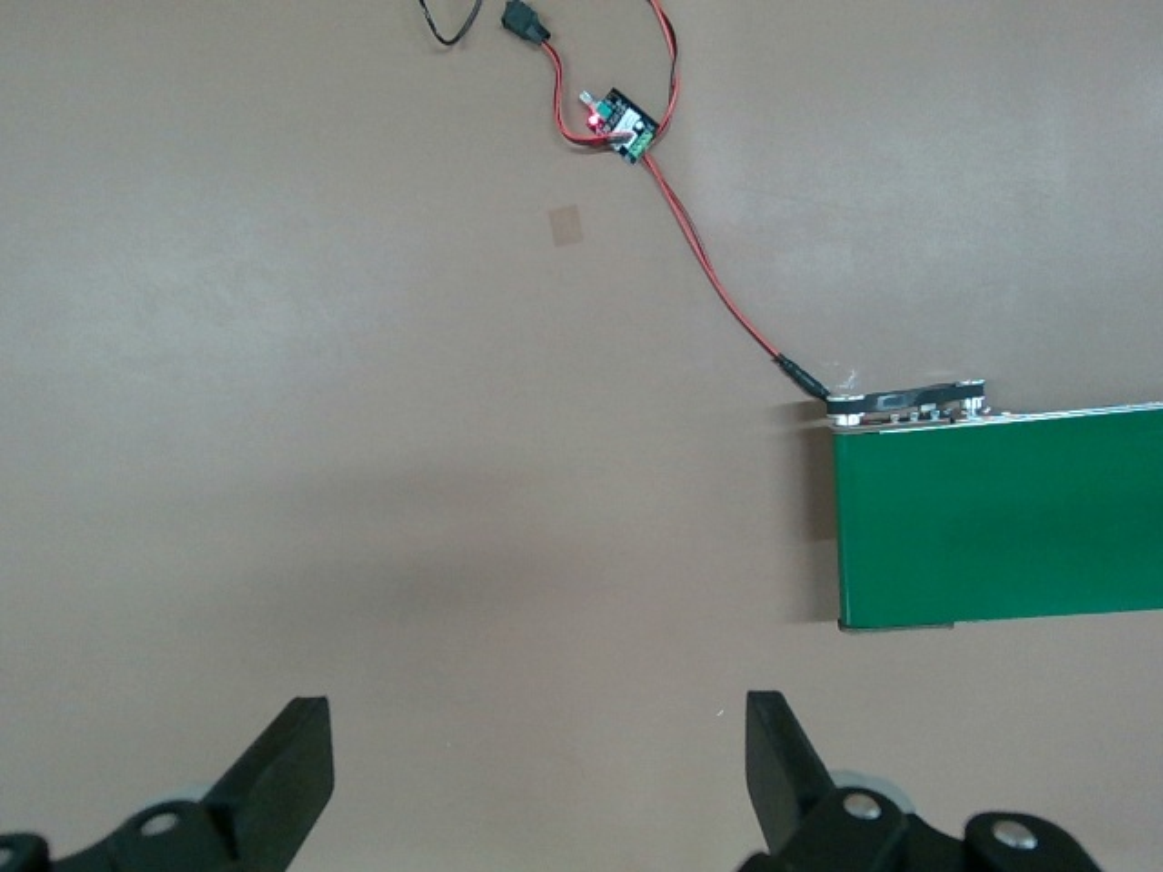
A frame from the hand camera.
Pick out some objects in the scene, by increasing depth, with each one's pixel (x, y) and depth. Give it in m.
1. green rectangular box: [1058, 513], 0.502 m
2. small circuit board: [954, 402], 0.528 m
3. small circuit board: [615, 113], 0.541 m
4. black cable connector: [796, 373], 0.566 m

